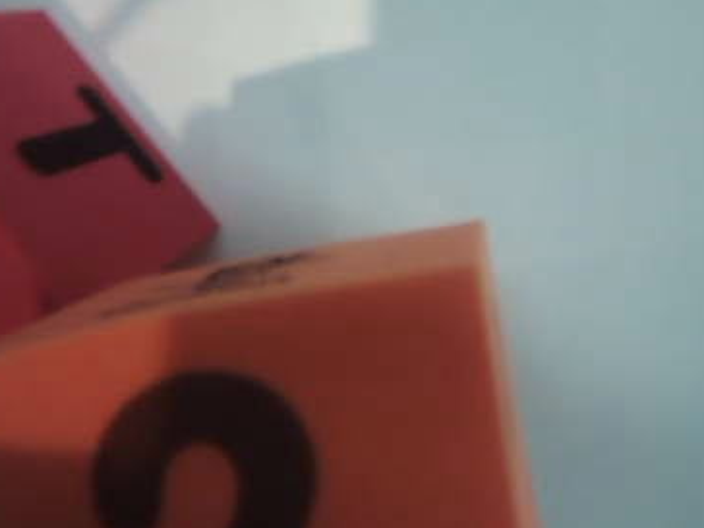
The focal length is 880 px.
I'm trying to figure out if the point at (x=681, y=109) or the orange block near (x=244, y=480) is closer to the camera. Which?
The orange block near (x=244, y=480)
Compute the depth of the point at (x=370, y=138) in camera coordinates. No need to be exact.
156 mm
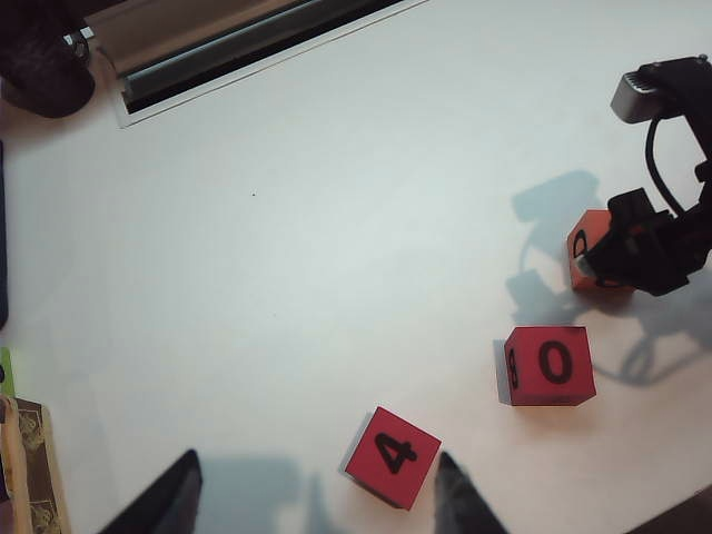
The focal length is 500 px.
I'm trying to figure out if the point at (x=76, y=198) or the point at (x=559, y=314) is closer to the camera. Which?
The point at (x=559, y=314)
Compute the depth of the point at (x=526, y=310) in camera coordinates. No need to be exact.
435 mm
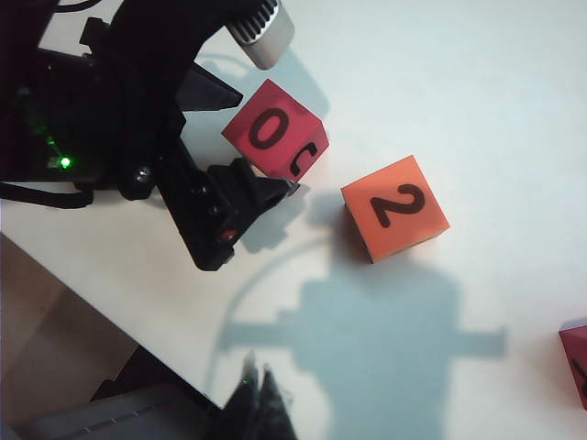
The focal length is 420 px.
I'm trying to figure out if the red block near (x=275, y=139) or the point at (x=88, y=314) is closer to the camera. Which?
The red block near (x=275, y=139)
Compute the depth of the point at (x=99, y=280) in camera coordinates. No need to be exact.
342 mm
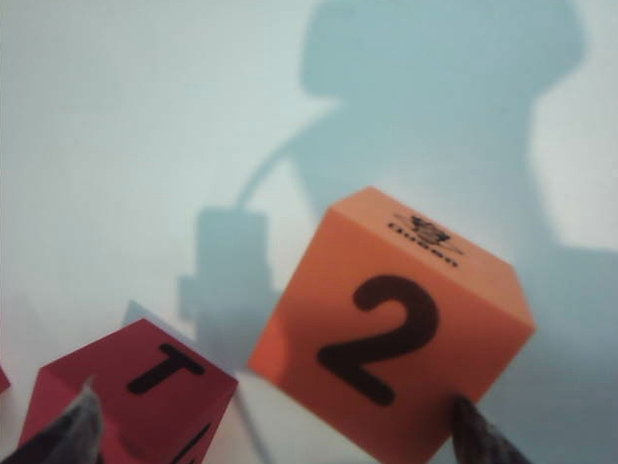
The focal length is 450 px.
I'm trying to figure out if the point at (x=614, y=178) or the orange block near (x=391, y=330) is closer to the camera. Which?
The orange block near (x=391, y=330)
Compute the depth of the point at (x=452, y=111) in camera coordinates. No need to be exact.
141 mm
